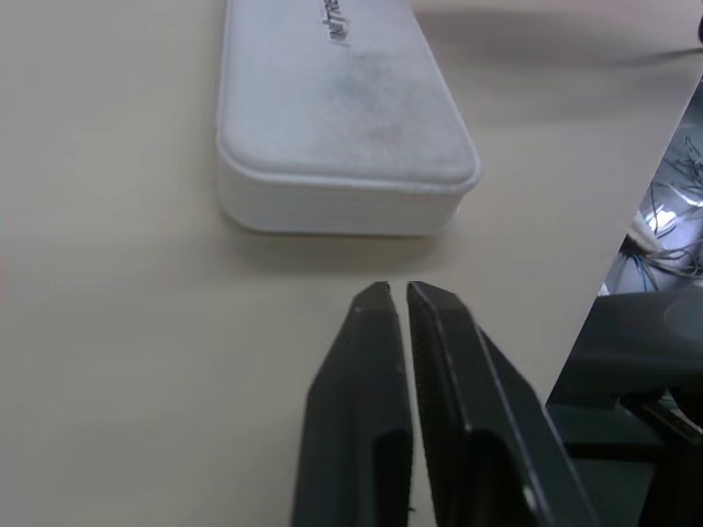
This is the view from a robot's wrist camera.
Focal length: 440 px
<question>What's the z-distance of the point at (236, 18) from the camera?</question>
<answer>Approx. 0.153 m.</answer>
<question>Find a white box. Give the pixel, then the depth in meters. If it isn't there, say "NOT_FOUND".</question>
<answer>(341, 122), 0.128 m</answer>
